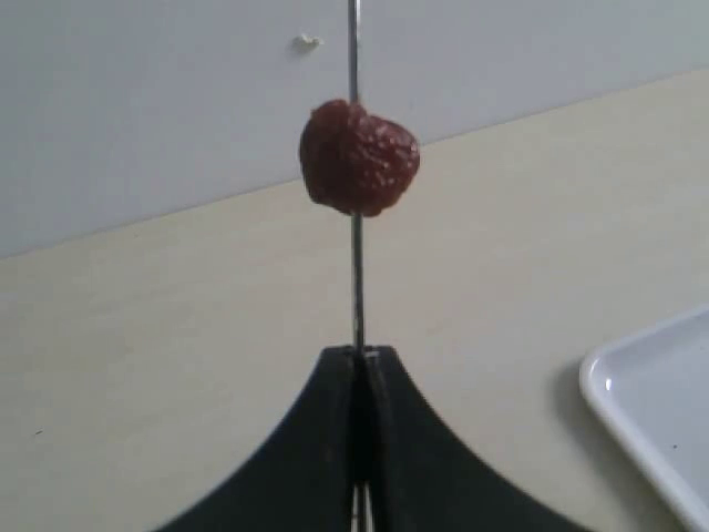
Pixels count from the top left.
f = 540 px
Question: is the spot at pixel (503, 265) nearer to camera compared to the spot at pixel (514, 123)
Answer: Yes

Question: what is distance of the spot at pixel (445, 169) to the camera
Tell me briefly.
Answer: Estimated at 50.2 cm.

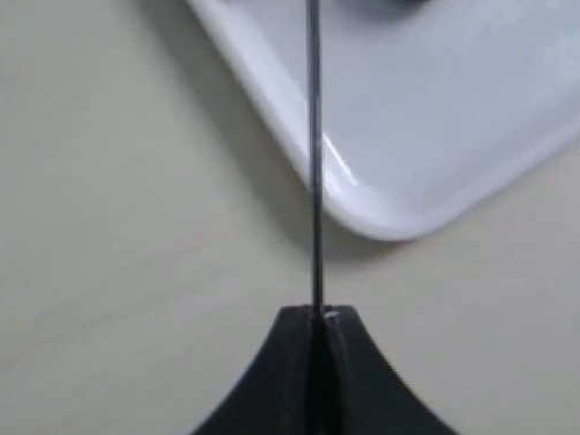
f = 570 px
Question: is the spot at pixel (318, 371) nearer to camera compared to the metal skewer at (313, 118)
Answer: Yes

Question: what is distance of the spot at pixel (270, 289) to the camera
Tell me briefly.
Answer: Estimated at 19.3 cm.

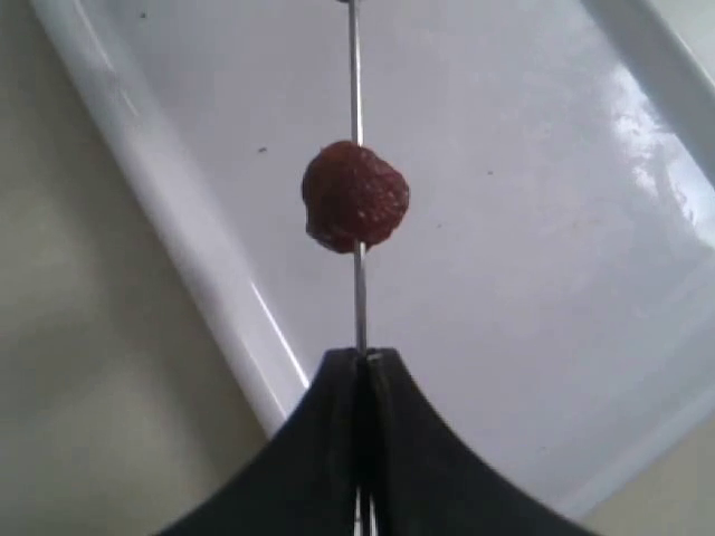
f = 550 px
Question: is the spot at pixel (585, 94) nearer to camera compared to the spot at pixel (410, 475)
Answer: No

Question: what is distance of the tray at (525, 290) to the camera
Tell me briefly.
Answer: Estimated at 17.7 cm.

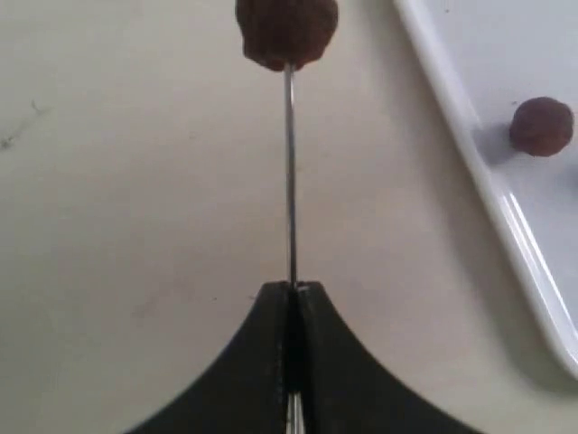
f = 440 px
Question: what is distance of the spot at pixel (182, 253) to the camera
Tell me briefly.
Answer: Estimated at 20.8 cm.

